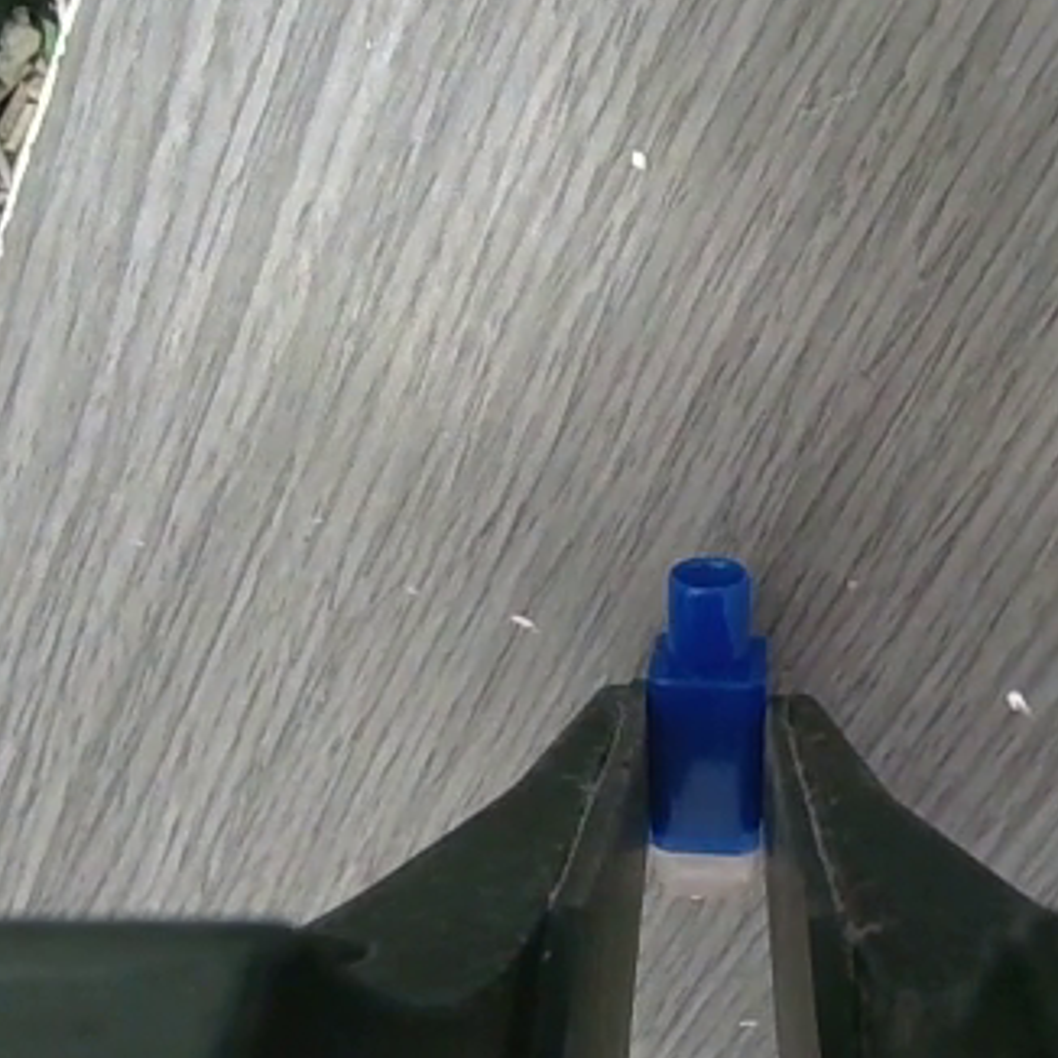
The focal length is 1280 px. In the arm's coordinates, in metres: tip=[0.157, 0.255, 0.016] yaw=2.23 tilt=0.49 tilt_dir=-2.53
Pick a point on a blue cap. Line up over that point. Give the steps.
Blue cap: pixel (709, 676)
Spot straight below the gripper: (703, 712)
Offset right in the image ≈ 0.000 m
Offset up in the image ≈ 0.010 m
Image right, in the arm's axes = (cos(yaw), sin(yaw)) = (cos(2.23), sin(2.23)) = (-0.612, 0.790)
Image up, in the arm's axes = (-sin(yaw), cos(yaw)) = (-0.790, -0.612)
Move = offset right × image right + offset up × image up = 0.000 × (-0.612, 0.790) + 0.010 × (-0.790, -0.612) = (-0.008, -0.006) m
Target = tip + move = (0.157, 0.255) + (-0.008, -0.006) = (0.149, 0.249) m
Length of the move = √((-0.008)² + (-0.006)²) = 0.010 m
Lined up before the move (within 0.02 m)? 0.010 < 0.02, so yes
